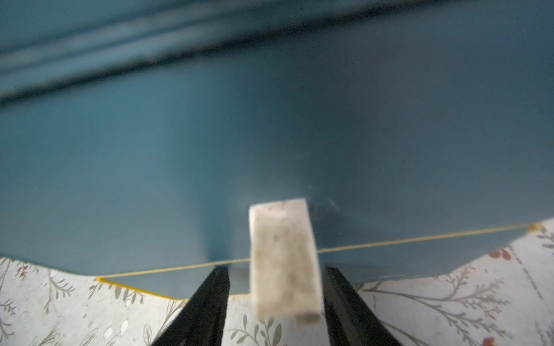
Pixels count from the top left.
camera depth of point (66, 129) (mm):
35
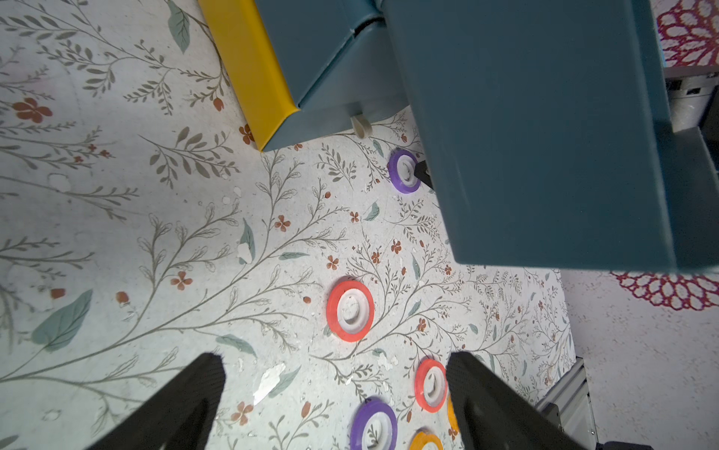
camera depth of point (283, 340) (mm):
213
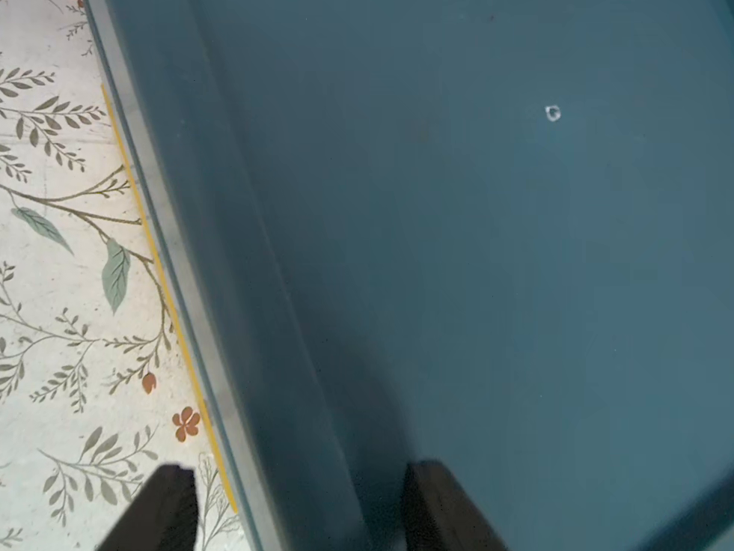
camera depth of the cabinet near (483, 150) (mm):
117
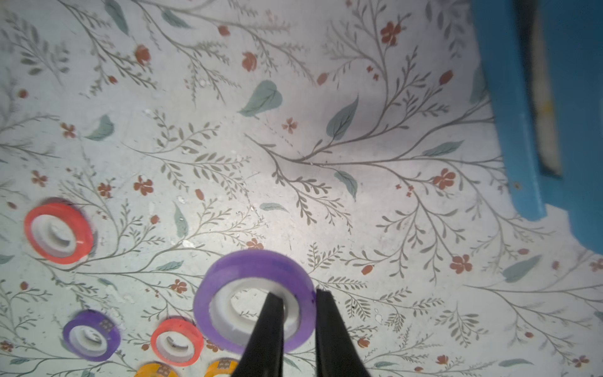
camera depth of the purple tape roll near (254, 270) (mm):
87
